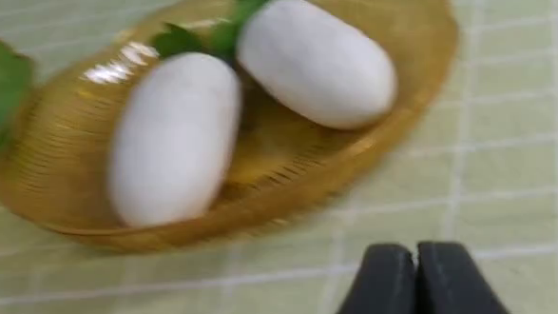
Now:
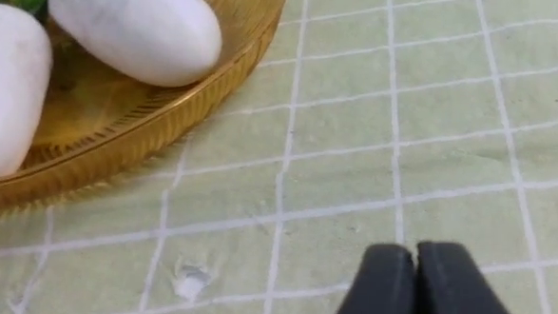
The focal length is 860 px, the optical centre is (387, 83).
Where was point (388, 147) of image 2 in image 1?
[554, 191]
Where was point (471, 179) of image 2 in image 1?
out of view
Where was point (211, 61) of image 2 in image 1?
[384, 106]
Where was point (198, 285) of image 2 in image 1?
out of view
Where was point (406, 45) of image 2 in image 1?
out of view
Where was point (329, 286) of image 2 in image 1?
out of view
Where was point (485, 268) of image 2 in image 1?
out of view
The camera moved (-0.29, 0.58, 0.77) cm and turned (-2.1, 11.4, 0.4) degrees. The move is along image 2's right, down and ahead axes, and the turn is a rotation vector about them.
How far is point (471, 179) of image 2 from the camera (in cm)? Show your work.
In image 1: out of view, so can't triangulate
Depth ≈ 34.3 cm
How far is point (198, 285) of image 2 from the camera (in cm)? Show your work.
In image 1: out of view, so can't triangulate
Depth ≈ 32.0 cm
